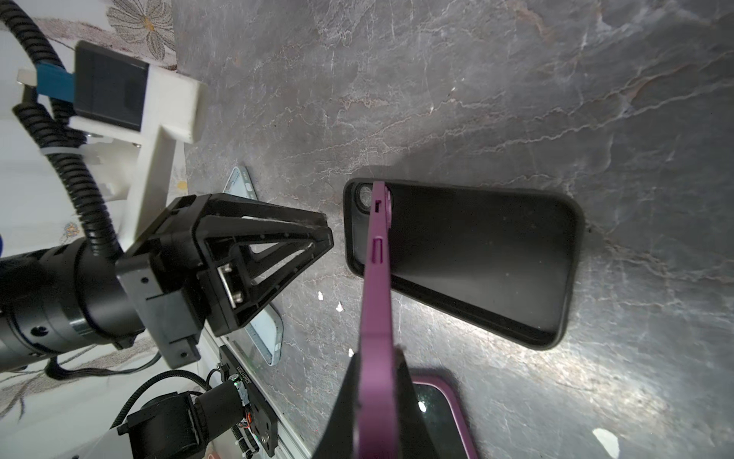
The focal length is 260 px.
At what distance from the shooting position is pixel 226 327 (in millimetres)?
159

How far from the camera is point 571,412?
0.427 feet

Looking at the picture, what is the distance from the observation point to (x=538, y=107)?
0.407 feet

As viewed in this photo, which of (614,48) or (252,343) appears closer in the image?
(614,48)

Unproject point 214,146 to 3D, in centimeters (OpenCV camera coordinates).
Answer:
(-26.0, -11.0, 41.5)

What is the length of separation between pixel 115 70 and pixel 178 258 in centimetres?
8.5

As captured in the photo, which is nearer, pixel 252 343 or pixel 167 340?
pixel 167 340

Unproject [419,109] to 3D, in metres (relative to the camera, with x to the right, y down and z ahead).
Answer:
(0.027, -0.066, 0.166)

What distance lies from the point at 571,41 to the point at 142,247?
219mm

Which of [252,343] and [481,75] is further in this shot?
[252,343]

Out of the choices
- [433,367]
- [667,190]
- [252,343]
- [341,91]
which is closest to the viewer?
[667,190]

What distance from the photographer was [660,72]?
3.83 inches

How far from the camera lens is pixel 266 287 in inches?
6.70

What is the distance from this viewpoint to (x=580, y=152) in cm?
11.6

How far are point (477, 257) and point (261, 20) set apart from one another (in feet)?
1.029

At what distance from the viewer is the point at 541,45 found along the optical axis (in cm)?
12.0

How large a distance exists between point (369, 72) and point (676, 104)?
0.160 metres

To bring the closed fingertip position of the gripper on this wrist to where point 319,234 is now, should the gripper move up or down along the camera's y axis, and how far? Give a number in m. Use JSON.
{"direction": "up", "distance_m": 0.041}

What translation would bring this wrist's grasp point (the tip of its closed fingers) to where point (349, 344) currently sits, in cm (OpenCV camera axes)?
(-2.4, 5.9, 15.0)

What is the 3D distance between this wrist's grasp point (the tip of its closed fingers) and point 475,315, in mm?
83

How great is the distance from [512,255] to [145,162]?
19.2cm

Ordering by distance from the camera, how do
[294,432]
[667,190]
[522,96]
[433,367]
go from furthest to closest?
[294,432] > [433,367] > [522,96] > [667,190]

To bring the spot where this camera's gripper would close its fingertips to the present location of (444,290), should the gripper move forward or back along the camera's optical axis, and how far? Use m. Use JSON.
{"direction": "forward", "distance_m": 0.070}

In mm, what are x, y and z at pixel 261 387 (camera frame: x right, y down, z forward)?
(-181, 245, 405)

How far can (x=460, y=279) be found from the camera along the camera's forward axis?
0.156 metres

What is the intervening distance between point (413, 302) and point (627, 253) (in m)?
0.119

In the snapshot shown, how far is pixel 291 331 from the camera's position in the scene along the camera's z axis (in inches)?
12.43
